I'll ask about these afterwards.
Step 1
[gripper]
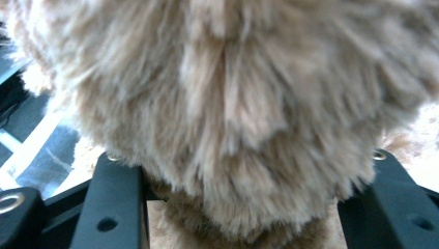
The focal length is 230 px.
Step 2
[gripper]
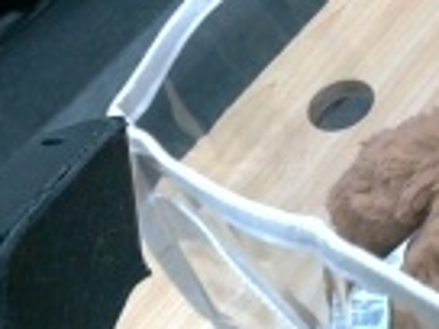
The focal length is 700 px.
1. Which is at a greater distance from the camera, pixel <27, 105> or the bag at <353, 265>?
Pixel <27, 105>.
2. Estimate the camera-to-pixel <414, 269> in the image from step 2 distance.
24 cm.
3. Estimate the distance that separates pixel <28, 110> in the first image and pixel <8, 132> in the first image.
20 cm.
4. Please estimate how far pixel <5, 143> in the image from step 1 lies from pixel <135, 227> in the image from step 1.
196 cm.
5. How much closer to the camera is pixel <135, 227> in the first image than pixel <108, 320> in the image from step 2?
4 cm.
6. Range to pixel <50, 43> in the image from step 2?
215 cm.
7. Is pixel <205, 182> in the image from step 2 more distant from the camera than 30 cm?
No.
